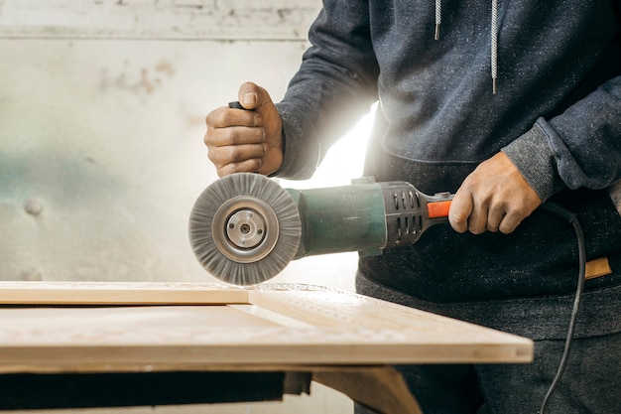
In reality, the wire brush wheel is 0.13 m wide.
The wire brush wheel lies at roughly 1.35 m from the camera.
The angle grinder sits 1.40 m from the camera.
